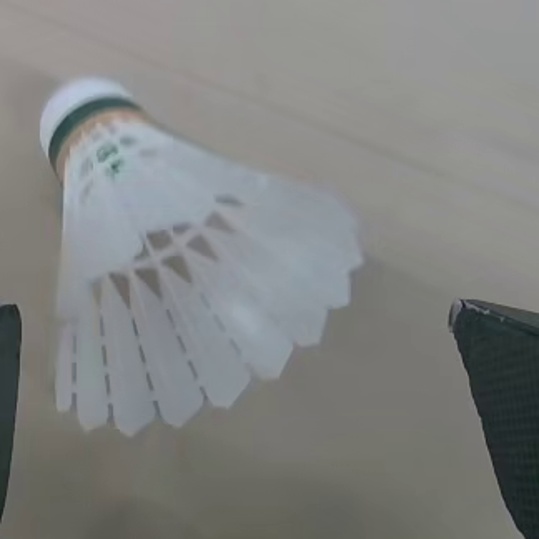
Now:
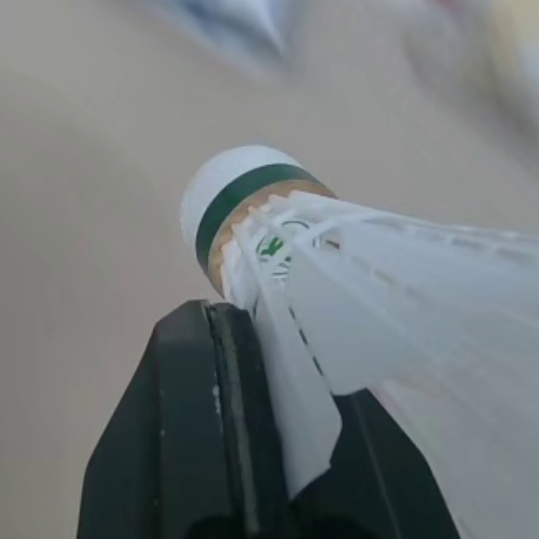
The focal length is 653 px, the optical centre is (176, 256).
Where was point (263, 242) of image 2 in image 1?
moved
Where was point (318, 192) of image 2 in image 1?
moved
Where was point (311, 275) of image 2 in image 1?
moved
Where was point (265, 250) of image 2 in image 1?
moved
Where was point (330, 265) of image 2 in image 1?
moved
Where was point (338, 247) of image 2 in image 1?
moved
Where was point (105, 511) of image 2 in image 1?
on the gripper
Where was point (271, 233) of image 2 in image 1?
moved
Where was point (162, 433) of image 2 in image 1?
on the gripper
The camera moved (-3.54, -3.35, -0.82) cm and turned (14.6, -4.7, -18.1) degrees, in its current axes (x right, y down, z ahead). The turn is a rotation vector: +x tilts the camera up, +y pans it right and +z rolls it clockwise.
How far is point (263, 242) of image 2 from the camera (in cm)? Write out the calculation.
In image 1: it moved, so can't triangulate
Depth ≈ 9.2 cm
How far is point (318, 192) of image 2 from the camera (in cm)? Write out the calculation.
In image 1: it moved, so can't triangulate
Depth ≈ 10.6 cm
